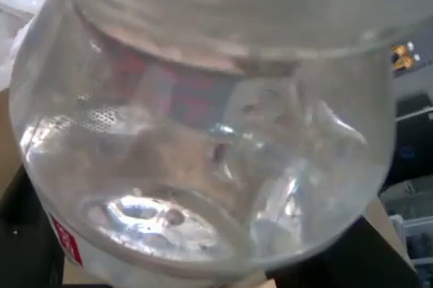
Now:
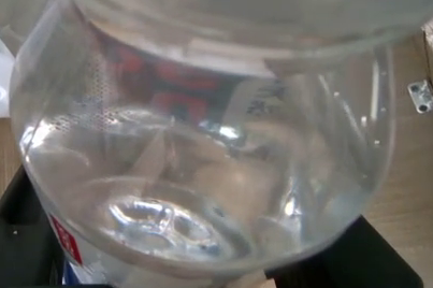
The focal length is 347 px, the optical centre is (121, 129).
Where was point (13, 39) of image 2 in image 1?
out of view
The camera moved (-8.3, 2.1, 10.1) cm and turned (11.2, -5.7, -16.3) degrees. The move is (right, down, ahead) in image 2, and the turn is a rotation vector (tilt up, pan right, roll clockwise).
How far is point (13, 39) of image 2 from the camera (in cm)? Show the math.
Match in image 1: out of view, so can't triangulate
Depth by eye ≈ 27.6 cm
